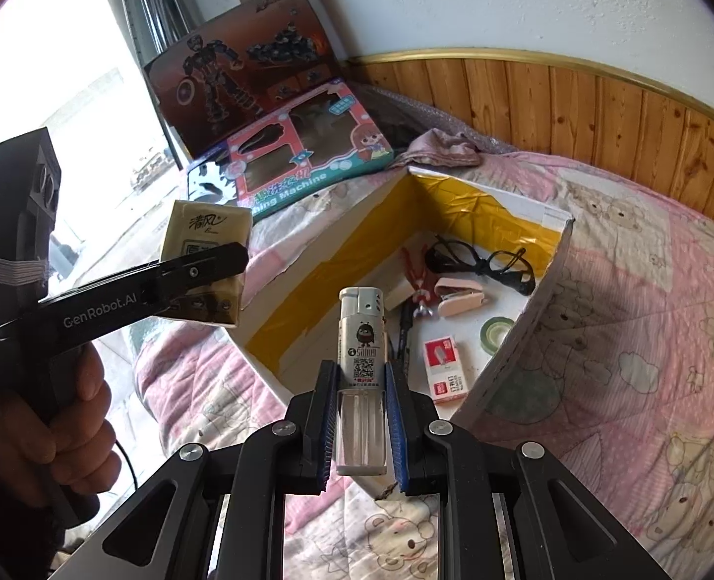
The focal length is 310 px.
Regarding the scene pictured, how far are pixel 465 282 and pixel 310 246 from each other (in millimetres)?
190

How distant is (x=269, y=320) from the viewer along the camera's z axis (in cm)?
32.9

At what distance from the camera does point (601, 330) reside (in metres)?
0.277

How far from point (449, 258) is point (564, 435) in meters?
0.251

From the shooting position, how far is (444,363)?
30.7cm

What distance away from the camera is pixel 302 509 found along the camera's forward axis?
0.253m

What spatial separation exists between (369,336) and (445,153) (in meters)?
0.524

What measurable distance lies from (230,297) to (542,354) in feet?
1.025

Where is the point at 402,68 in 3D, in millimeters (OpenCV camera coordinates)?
(105, -515, 571)

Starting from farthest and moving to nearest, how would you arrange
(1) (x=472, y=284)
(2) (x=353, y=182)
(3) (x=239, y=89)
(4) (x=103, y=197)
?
(4) (x=103, y=197) → (3) (x=239, y=89) → (2) (x=353, y=182) → (1) (x=472, y=284)

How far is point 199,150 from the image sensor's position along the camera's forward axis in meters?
0.655

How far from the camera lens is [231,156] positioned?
63.7 centimetres

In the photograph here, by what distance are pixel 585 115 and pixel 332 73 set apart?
583 mm

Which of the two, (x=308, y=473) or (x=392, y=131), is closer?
(x=308, y=473)

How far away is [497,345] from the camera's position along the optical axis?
0.307 m

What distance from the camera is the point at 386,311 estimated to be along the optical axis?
0.389 m

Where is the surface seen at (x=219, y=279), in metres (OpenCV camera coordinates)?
(-0.079, -0.006, 0.163)

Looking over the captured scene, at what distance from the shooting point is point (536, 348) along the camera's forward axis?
297 mm

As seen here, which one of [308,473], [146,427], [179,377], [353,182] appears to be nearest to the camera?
[308,473]

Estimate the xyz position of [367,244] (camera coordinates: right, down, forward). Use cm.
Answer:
(1.4, -5.9, 39.4)

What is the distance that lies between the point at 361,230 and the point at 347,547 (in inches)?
14.12

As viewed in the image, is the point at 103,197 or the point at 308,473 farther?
the point at 103,197

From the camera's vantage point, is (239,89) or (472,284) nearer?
(472,284)
